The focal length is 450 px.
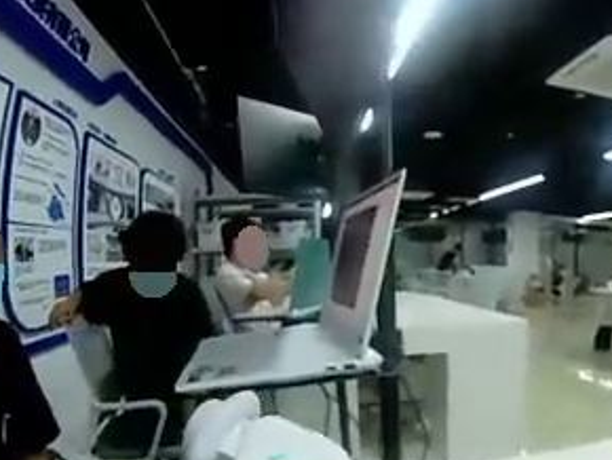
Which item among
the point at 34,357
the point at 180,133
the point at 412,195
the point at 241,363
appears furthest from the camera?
the point at 412,195

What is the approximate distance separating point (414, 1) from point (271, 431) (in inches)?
107.73

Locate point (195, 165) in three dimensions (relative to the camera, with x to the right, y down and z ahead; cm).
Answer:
(-128.5, -76.7, 504.3)

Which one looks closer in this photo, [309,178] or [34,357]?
[309,178]

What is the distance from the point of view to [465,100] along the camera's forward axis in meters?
4.01

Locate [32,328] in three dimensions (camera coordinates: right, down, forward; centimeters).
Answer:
(-136.1, 37.6, 186.2)

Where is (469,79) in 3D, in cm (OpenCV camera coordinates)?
(133.5, -137.4, 360.2)

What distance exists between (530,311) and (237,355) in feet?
15.38

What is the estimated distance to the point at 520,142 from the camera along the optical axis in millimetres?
4693

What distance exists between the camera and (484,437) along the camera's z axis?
174.5 centimetres

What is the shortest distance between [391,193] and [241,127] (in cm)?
97.7

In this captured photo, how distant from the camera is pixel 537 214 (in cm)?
466.3

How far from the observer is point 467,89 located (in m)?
3.81

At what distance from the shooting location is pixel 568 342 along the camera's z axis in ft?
13.74

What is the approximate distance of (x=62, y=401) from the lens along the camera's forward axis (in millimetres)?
1999

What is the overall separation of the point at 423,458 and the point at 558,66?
2802 mm

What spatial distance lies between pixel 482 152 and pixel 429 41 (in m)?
2.19

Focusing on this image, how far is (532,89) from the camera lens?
3.51m

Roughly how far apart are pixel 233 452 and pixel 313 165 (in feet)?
4.83

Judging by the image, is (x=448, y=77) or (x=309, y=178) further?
(x=448, y=77)

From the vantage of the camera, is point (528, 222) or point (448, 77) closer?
point (448, 77)

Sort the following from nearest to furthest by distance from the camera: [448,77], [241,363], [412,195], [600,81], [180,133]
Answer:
[241,363], [600,81], [448,77], [180,133], [412,195]

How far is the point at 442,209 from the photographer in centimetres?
496.9
